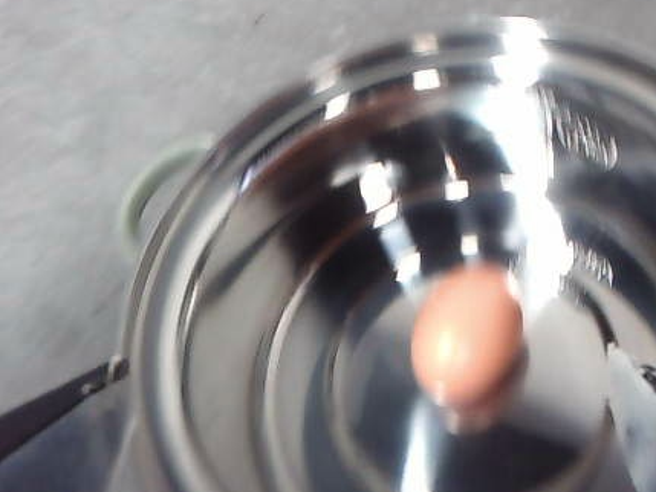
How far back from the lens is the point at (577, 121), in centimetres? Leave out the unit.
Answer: 26.7
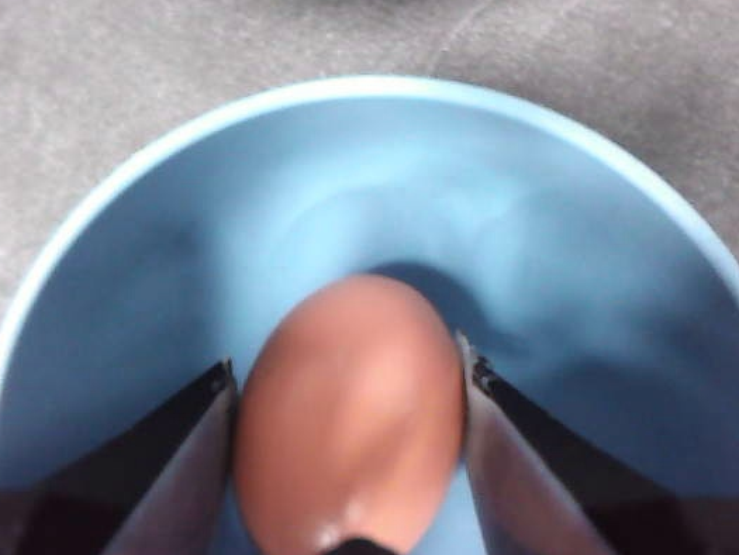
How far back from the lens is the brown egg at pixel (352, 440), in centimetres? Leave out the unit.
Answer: 10.4
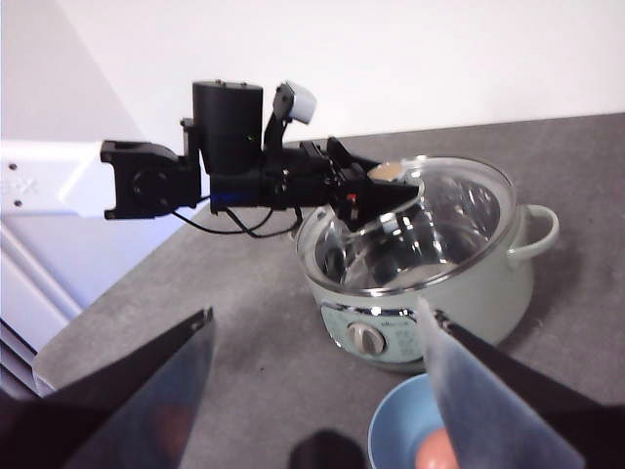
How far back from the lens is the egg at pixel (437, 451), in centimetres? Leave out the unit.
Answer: 36.6
